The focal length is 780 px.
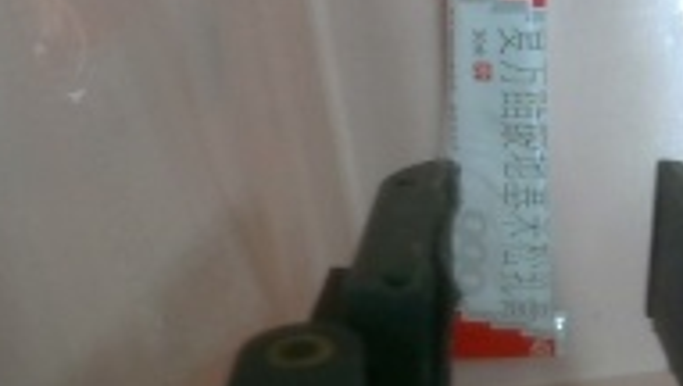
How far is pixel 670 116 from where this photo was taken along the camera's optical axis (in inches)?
6.78

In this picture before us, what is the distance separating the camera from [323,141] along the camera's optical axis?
18.4 cm

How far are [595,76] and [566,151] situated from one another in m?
0.019

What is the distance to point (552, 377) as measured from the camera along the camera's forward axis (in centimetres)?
19.5

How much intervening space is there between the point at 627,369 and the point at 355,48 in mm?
106

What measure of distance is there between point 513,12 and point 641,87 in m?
0.039

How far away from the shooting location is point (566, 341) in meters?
0.192

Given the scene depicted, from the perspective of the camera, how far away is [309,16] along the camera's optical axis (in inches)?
6.99

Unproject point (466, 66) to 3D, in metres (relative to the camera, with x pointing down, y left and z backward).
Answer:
(-0.027, -0.027, -0.161)

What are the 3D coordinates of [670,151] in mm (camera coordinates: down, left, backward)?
(-10, -78, -175)

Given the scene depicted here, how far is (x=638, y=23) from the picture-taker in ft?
0.550

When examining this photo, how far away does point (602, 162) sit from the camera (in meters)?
0.178

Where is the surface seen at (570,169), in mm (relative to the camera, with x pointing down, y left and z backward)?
(-6, -55, -180)

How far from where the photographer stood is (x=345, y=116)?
0.183 meters

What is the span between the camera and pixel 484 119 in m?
0.161
